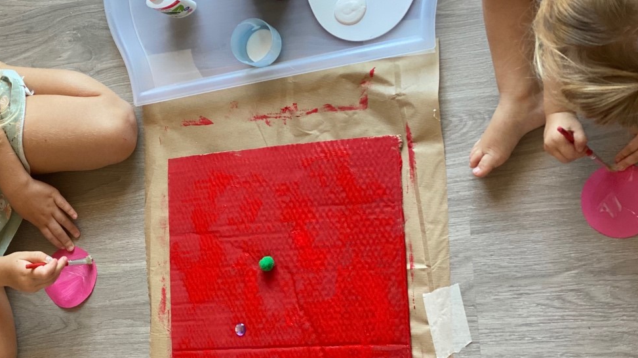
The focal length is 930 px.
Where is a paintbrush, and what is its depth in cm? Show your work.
Location: (68, 264)
Endpoints: (25, 266), (92, 260)
Apparent size = √((92 - 25)² + (266 - 260)²) = 67 px
Actual size ≈ 12.7 cm
Depth = focal length × actual size / apparent size = 930 × 12.7 / 67 = 176.3 cm
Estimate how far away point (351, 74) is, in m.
1.64
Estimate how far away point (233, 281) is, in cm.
165.8
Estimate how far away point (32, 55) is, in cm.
184.0
